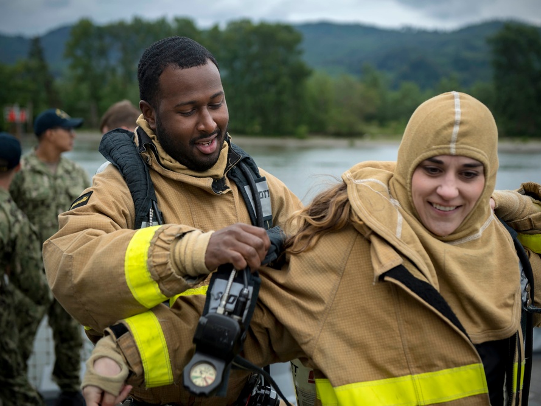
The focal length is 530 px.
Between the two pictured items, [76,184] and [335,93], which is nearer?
[76,184]

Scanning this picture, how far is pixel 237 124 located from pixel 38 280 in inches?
757

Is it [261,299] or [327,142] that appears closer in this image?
[261,299]

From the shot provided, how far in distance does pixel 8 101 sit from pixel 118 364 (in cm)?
4171

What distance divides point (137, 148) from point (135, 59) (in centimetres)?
3066

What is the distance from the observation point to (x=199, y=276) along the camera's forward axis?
1.68 metres

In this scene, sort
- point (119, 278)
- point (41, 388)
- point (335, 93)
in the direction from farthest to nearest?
1. point (335, 93)
2. point (41, 388)
3. point (119, 278)

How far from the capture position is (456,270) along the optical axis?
1803mm

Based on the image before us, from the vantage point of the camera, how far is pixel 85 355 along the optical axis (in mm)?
5051

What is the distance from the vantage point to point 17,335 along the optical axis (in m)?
4.17

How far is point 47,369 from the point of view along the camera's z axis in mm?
4918

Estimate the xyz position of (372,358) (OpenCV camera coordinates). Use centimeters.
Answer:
(34, 51, 176)

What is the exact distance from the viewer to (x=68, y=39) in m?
36.6

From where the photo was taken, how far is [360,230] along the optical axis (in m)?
1.84

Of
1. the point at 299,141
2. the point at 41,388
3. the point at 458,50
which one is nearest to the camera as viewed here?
the point at 41,388

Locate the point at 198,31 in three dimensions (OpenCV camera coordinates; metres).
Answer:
(-3.32, -7.91, 24.72)

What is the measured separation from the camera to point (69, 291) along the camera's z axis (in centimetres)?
171

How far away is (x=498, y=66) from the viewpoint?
18.9m

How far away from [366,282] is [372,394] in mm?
360

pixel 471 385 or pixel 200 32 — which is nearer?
pixel 471 385

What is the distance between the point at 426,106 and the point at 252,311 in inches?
35.9

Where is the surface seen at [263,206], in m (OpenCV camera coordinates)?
(-0.03, 0.01, 2.32)

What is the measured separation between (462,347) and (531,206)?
0.84 meters
